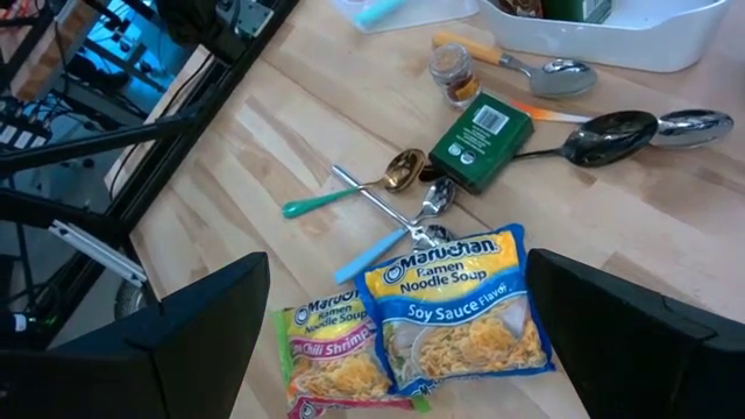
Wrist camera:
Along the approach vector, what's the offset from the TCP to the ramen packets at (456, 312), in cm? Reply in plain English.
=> Projected onto the approach axis, the distance from the fingertips to the ramen packets at (456, 312) comes to 14.7 cm.
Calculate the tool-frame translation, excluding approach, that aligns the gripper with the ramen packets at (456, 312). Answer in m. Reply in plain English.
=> Aligning the claw with the ramen packets at (456, 312) in the end effector's frame takes 0.055 m right and 0.122 m down.
